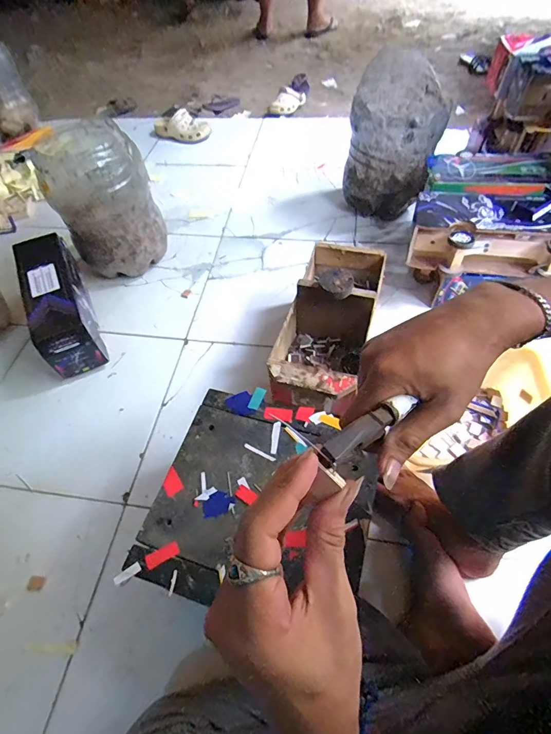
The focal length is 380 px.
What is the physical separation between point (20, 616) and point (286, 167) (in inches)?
54.54

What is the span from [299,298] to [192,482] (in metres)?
0.408

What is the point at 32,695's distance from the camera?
0.544 meters

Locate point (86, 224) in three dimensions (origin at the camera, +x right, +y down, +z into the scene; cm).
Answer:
(-43.3, -32.7, 86.9)

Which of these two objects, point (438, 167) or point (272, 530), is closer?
point (272, 530)

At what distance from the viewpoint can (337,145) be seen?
1.381 m

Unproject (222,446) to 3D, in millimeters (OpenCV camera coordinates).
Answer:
(-76, 115, 548)

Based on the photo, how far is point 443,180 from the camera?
0.886m

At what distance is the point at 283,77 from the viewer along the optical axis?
1.910 meters

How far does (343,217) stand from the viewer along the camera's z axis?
116.2 cm

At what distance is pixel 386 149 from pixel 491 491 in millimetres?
851

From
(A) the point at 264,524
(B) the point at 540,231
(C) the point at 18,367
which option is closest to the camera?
(A) the point at 264,524

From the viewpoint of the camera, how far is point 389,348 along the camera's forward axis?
264 millimetres

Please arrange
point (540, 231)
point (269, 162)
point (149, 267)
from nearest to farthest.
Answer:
1. point (540, 231)
2. point (149, 267)
3. point (269, 162)

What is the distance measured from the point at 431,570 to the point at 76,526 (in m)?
0.605

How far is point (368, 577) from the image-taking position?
627mm

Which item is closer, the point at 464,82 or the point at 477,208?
the point at 477,208

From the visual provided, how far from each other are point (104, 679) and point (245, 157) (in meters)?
1.457

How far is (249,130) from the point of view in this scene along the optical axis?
1.477 m

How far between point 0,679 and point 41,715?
0.087 meters

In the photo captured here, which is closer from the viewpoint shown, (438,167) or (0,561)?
(0,561)

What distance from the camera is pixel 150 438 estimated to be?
779mm

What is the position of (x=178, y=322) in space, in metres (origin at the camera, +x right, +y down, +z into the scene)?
(-0.245, -0.113, 0.956)
